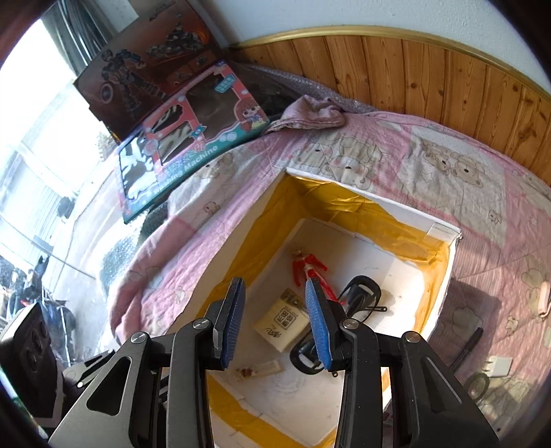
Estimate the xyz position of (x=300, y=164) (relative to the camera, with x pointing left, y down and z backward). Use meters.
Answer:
(-0.059, -0.134, -0.433)

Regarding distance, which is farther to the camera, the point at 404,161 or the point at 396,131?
the point at 396,131

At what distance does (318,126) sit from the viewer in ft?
1.444

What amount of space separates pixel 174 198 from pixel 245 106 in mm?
286

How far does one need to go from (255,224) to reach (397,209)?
170mm

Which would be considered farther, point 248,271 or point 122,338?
point 122,338

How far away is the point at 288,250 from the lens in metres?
0.337

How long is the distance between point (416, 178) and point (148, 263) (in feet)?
1.898

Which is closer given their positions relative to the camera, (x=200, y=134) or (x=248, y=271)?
(x=248, y=271)

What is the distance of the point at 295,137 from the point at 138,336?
1.626 feet

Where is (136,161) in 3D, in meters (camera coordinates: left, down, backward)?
(0.411, -0.202, -0.524)

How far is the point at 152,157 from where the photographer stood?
0.512m

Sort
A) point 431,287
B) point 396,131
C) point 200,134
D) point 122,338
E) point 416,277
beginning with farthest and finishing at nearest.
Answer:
point 200,134 > point 396,131 > point 122,338 > point 416,277 > point 431,287

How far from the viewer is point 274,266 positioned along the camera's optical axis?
1.091 ft

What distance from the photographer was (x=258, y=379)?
0.250 m

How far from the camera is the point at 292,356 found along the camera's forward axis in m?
0.236

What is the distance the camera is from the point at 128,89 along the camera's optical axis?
0.444m

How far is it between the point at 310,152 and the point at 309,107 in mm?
141

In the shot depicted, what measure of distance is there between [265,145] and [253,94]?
206mm

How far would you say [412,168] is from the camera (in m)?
0.333

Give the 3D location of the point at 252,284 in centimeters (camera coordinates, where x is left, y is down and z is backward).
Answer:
(3.1, 8.6, -31.8)

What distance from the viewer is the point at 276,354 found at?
26.3 centimetres

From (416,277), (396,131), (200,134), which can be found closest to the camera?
(416,277)
